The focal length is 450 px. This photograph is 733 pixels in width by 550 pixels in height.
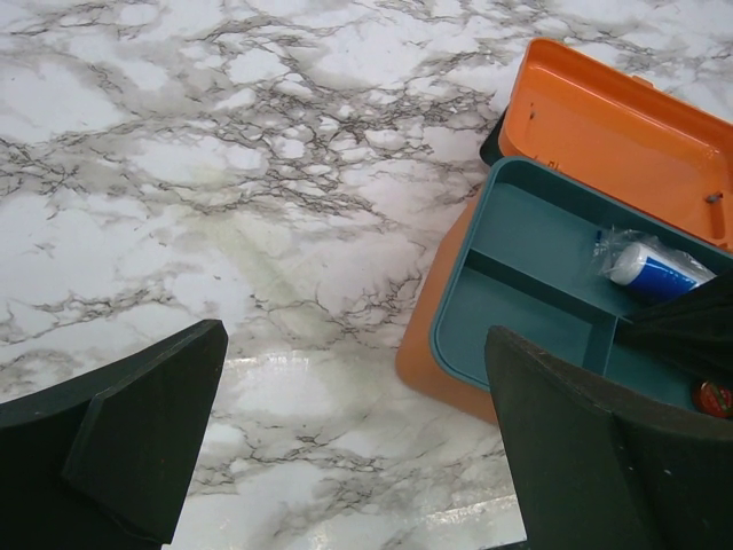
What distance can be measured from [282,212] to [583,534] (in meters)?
0.356

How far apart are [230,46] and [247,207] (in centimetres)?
17.8

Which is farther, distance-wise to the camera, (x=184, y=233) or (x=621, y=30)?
(x=621, y=30)

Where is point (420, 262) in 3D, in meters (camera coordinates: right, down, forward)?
(0.046, -0.016, 0.406)

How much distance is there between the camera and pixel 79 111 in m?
0.398

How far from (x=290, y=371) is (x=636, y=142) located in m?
0.357

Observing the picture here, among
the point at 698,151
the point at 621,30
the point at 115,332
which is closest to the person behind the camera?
the point at 115,332

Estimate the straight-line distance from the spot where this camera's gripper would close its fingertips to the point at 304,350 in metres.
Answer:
0.227

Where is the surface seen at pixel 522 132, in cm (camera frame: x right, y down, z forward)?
(12.6, -12.2, 36.8)

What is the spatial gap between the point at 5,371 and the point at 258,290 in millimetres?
192

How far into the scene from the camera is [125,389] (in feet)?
0.294

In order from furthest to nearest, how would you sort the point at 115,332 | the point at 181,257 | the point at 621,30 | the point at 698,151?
the point at 621,30 > the point at 698,151 > the point at 181,257 > the point at 115,332

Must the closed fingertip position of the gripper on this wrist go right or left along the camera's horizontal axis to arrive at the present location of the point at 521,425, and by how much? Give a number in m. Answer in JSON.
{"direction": "right", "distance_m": 0.044}

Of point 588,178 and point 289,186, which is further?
point 289,186

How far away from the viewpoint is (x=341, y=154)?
427mm

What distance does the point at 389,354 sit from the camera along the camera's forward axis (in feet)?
1.240

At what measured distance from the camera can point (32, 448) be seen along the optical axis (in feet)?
0.215

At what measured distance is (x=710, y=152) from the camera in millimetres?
400

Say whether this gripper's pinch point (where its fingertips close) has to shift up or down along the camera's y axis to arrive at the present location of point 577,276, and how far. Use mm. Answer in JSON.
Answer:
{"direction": "up", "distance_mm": 21}

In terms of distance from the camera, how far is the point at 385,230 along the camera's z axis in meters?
0.410

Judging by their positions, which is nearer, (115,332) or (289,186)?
(115,332)

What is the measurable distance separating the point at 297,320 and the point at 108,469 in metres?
0.290

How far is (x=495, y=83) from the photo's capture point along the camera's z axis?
1.581 ft

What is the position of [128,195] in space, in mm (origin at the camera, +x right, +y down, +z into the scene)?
(-207, -73, 383)

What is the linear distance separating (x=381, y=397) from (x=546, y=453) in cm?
27.8

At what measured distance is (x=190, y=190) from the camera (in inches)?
15.45

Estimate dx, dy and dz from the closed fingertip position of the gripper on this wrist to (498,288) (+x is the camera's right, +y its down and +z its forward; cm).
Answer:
(9.1, -1.4, 14.4)
